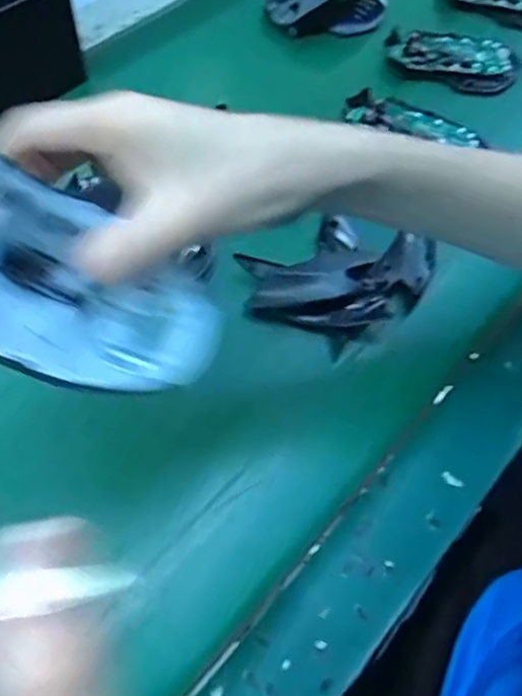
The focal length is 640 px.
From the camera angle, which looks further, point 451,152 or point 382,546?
point 382,546

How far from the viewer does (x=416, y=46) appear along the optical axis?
1.729ft

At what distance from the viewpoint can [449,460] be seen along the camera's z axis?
1.218 ft

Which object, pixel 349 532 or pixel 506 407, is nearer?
pixel 349 532

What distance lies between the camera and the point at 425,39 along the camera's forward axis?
0.534m

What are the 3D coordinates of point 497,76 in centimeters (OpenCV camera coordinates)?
(20.1, -23.2, 53.1)

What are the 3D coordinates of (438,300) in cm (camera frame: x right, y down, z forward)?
(11.5, -3.2, 41.6)

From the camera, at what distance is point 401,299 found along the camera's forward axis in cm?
41.5

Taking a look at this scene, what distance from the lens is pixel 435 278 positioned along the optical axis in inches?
16.33

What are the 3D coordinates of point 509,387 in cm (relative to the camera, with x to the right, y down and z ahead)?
(15.3, 2.3, 40.1)

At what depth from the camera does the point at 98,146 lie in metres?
0.227

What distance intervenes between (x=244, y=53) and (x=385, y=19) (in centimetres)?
18.5

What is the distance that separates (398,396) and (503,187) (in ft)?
0.573

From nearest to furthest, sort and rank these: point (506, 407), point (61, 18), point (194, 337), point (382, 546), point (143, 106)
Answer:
point (143, 106)
point (194, 337)
point (382, 546)
point (506, 407)
point (61, 18)

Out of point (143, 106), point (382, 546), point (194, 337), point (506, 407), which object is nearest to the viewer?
point (143, 106)

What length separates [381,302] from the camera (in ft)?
1.288

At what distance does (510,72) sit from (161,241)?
0.440 m

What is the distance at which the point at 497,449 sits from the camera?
1.247 feet

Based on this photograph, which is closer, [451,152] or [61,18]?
[451,152]

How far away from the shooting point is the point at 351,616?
1.080 ft

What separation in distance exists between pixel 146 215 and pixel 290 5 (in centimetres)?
40.8

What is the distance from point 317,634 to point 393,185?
0.216 meters

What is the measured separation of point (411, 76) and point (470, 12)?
12.2 cm
